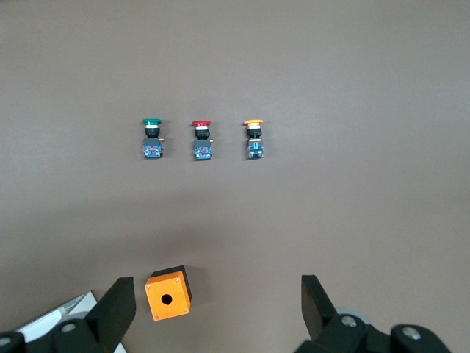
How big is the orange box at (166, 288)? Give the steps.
Actual size ~ 9.7 cm
Edges: (162, 270), (174, 316)
Apparent size = sqrt((174 - 162)**2 + (316 - 270)**2) = 48 px
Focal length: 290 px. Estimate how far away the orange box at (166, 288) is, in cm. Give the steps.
Depth = focal length * actual size / apparent size = 290 * 9.7 / 48 = 58.6 cm
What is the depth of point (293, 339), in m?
0.646
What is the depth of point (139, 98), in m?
0.584
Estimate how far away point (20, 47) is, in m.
0.567
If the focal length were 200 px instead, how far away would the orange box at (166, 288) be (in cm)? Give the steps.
Depth = focal length * actual size / apparent size = 200 * 9.7 / 48 = 40.4 cm
